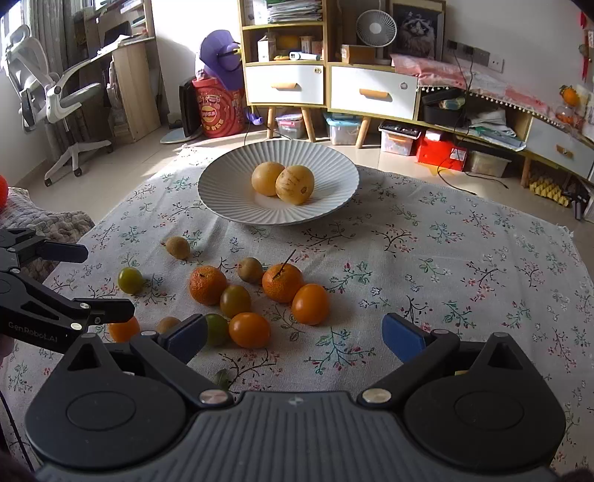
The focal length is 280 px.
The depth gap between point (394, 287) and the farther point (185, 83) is 0.893 metres.
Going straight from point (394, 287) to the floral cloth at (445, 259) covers 0.082 metres.
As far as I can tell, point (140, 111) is 1.450 metres from the camera.
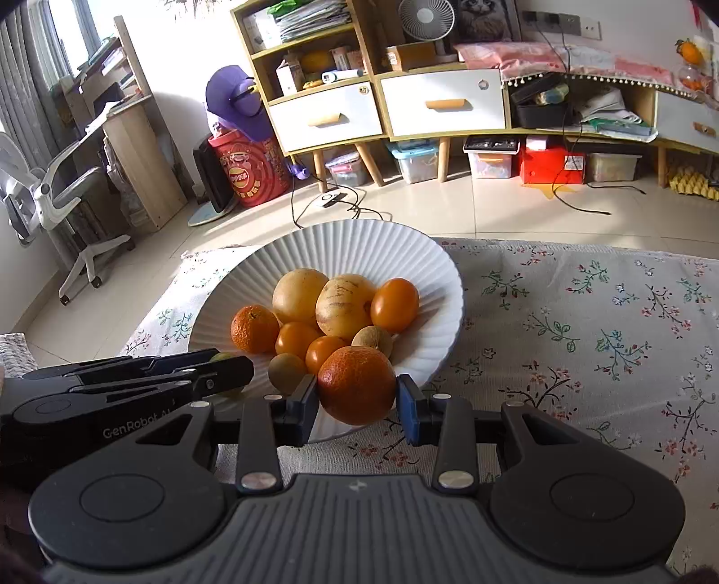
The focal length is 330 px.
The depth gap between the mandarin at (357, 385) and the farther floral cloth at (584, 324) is 0.081 metres.
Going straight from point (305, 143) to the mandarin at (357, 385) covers 1.089 metres.
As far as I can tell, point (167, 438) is 0.072 metres from the camera.
